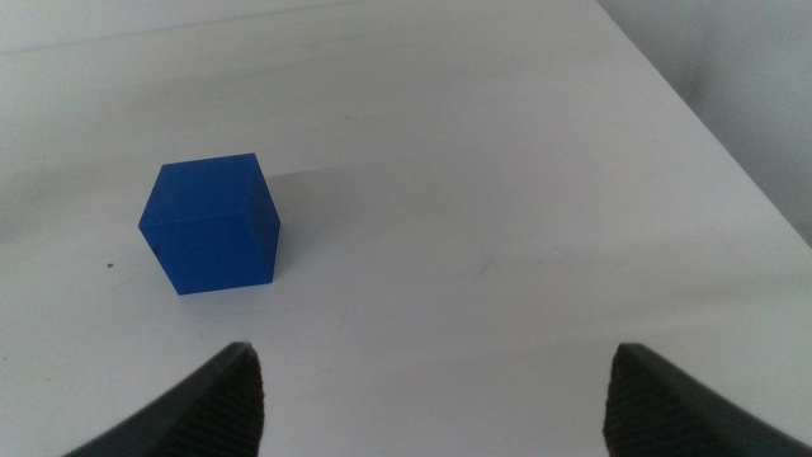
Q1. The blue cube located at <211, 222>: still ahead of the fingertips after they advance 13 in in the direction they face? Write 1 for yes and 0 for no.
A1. 0

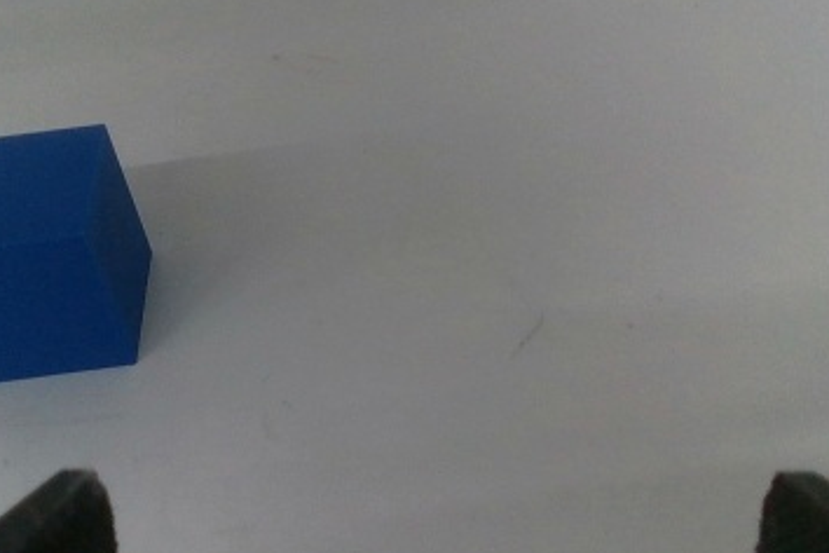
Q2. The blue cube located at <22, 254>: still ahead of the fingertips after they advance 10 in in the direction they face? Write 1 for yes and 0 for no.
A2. 0

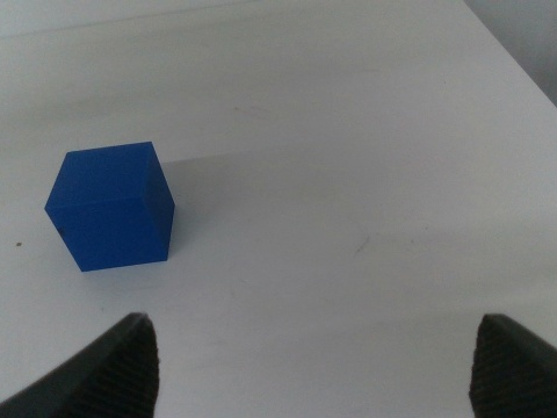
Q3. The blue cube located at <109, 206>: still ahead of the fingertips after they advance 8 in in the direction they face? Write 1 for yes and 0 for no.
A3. 0

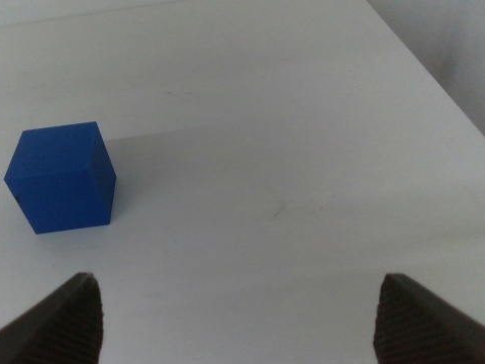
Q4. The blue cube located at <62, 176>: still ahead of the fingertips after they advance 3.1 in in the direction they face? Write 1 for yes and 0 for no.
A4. 1

